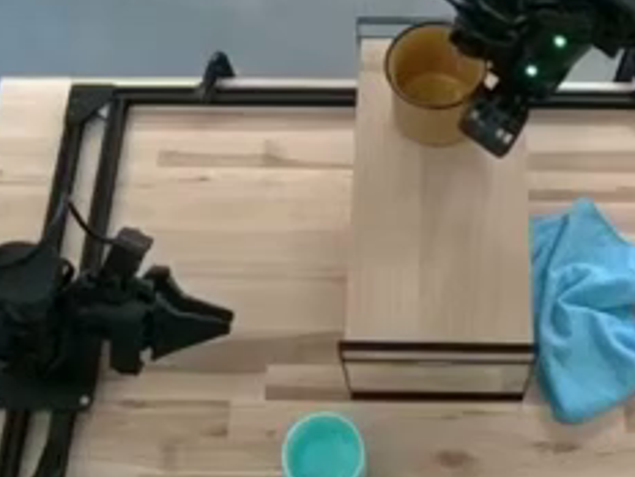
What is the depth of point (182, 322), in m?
0.848
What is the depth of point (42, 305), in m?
0.793
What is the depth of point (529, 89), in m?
0.842
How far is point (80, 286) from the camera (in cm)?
84.1
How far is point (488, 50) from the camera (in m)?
0.819
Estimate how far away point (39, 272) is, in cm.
76.9
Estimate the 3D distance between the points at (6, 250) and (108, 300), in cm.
10.8
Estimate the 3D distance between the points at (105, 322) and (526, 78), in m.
0.467
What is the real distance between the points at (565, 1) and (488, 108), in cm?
15.3
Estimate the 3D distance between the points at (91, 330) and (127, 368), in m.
0.083
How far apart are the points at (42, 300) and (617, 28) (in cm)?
55.2
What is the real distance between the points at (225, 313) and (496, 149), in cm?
32.7
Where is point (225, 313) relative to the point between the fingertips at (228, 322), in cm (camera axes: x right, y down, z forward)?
-0.6, -0.7, 1.6
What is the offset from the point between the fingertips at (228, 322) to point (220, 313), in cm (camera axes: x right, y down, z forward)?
-1.2, -0.7, 1.6
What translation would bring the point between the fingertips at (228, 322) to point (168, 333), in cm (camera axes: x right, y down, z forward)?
-5.0, 0.7, -3.9
